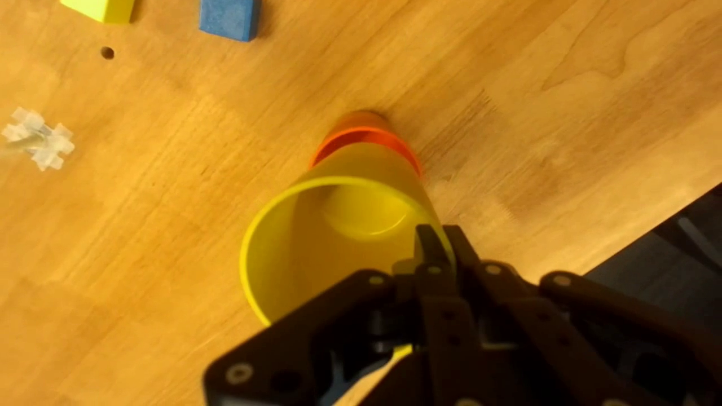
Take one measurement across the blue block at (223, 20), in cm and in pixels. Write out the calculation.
Real size ≈ 3.8 cm
Endpoints: (199, 20), (258, 20)
Apparent size = 258 - 199 = 59 px
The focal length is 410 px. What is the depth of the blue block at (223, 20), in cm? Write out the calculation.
Distance = focal length · real size / apparent size = 410 · 3.8 / 59 = 26.4 cm
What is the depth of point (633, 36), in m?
0.318
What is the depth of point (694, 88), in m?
0.337
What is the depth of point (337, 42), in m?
0.315
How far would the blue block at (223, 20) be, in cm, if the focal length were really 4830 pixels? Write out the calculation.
Distance = focal length · real size / apparent size = 4830 · 3.8 / 59 = 311.1 cm
